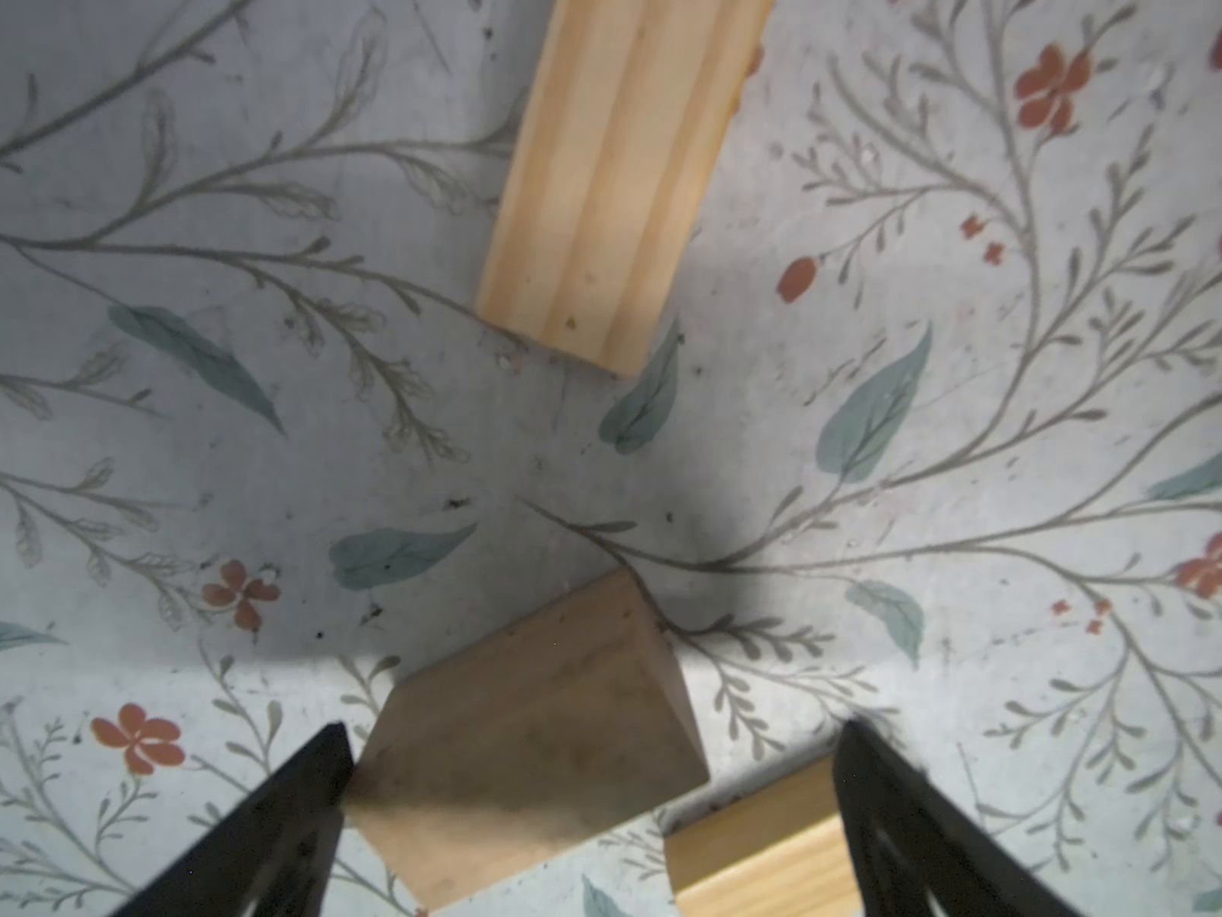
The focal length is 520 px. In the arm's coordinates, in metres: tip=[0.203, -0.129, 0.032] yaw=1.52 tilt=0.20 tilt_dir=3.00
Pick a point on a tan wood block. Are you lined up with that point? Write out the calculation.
Tan wood block: pixel (644, 65)
Going straight down, the gripper lands at: (588, 758)
Offset right in the picture ≈ 0.008 m
Offset up in the picture ≈ 0.106 m
Picture right, in the arm's axes = (cos(yaw), sin(yaw)) = (cos(1.52), sin(1.52)) = (0.051, 0.999)
Picture up, in the arm's axes = (-sin(yaw), cos(yaw)) = (-0.999, 0.051)
Move = offset right × picture right + offset up × picture up = 0.008 × (0.051, 0.999) + 0.106 × (-0.999, 0.051) = (-0.105, 0.013) m
Target = tip + move = (0.203, -0.129) + (-0.105, 0.013) = (0.098, -0.116) m
Length of the move = √((-0.105)² + 0.013²) = 0.106 m
Lined up (within 0.02 m)? 0.106 ≥ 0.02, so no
